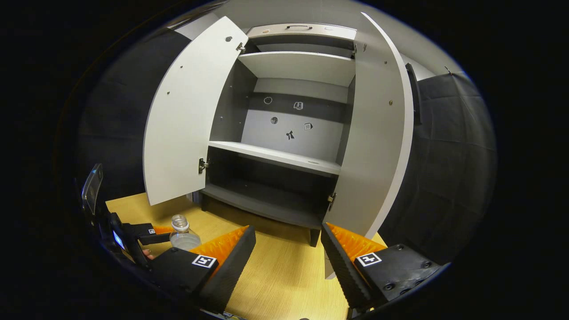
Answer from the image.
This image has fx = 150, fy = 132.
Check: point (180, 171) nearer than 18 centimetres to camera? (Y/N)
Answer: N.
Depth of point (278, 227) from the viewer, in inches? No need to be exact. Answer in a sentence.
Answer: Relative to the camera, point (278, 227) sits at a depth of 21 inches.
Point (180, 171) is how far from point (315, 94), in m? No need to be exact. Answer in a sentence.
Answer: Between point (315, 94) and point (180, 171), the distance is 0.67 metres.
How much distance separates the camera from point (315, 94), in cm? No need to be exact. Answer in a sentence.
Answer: Point (315, 94) lies at roughly 59 centimetres from the camera.
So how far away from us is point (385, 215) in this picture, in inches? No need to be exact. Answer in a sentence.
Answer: The distance between the lens and point (385, 215) is 5 inches.
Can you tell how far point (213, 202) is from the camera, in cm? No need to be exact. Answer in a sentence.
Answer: Relative to the camera, point (213, 202) sits at a depth of 63 centimetres.
